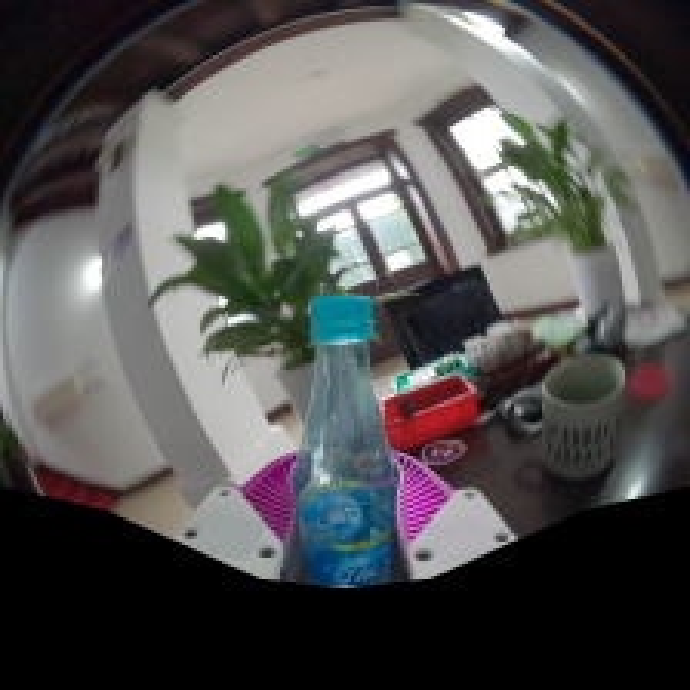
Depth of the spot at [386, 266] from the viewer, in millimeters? 3603mm.
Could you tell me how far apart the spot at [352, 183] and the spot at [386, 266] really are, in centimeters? 133.2cm.
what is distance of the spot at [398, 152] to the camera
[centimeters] 285.3cm.
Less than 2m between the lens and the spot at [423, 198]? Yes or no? No.
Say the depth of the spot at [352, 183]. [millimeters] 3366mm.
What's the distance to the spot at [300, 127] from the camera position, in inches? 98.9in.
